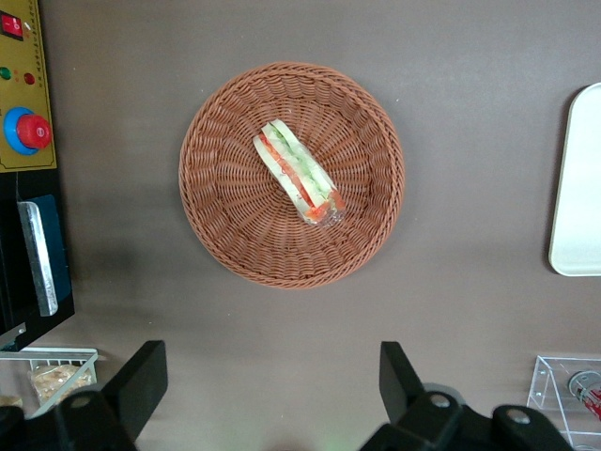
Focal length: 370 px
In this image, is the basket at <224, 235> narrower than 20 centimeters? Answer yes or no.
no
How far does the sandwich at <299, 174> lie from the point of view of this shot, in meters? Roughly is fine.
0.42 meters
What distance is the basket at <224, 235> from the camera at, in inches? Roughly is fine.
20 inches
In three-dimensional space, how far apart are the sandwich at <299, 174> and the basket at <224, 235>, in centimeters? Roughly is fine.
16 centimeters
